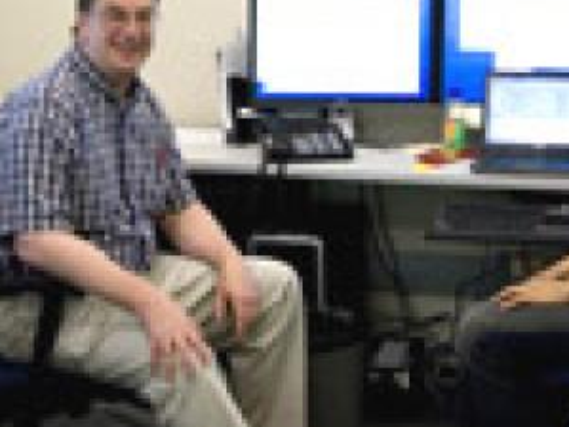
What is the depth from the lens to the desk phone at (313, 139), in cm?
367.6
